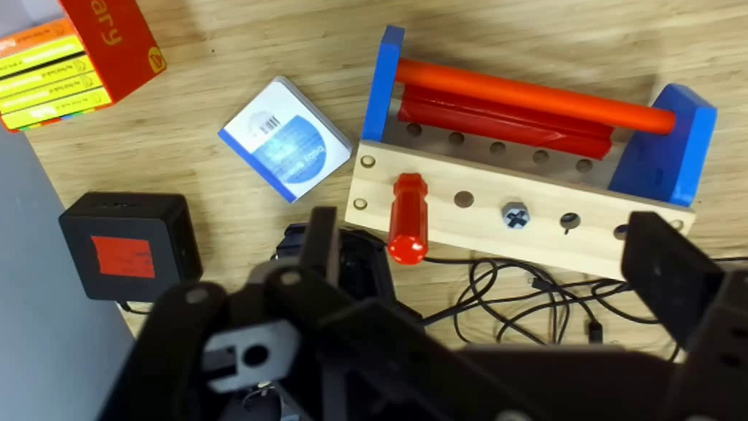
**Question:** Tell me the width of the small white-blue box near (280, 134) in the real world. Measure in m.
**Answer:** 0.098m

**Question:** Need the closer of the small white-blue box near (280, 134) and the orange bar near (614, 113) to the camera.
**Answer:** I'd say the orange bar.

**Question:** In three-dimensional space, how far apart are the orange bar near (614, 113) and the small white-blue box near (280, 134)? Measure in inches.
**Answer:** Straight line: 11.2in.

